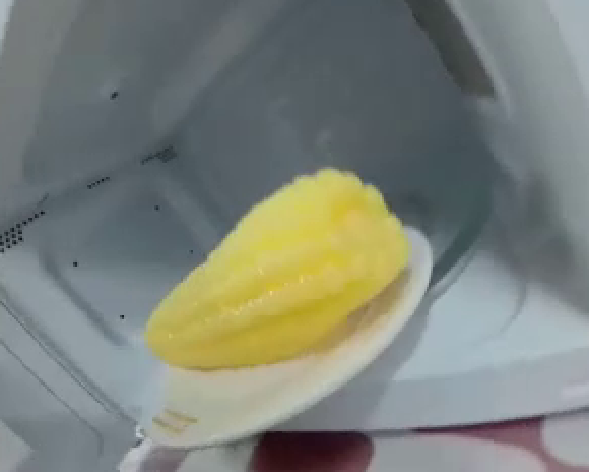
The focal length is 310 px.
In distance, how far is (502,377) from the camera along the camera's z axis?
89mm

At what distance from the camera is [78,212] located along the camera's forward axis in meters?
0.237

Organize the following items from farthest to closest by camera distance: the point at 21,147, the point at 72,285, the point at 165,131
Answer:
1. the point at 165,131
2. the point at 72,285
3. the point at 21,147

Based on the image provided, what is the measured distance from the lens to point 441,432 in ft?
0.366

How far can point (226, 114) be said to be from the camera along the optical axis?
331 mm

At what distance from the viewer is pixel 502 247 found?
0.423 feet

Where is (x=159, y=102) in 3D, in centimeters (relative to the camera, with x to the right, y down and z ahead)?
(-10.5, -11.4, 23.8)

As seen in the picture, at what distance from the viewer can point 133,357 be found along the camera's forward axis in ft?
0.707

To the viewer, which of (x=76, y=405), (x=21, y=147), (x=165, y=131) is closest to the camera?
(x=21, y=147)

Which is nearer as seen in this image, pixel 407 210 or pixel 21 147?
pixel 21 147

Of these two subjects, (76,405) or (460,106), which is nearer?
(76,405)

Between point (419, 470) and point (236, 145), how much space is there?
1.101ft

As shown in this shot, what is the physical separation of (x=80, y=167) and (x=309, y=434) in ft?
0.835

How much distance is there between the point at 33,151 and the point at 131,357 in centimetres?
17.1

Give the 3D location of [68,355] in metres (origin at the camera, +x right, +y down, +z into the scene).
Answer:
(-0.168, 0.081, 0.177)

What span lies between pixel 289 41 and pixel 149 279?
10.16 inches

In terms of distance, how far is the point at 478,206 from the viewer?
0.169m

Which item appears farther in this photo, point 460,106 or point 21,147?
point 460,106

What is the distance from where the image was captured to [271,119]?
0.323 m

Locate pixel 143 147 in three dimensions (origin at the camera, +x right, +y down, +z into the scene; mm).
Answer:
(-147, -95, 291)

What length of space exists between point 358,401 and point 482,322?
0.182 feet

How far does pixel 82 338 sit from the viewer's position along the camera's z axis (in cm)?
18.9

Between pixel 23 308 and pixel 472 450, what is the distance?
0.920 ft
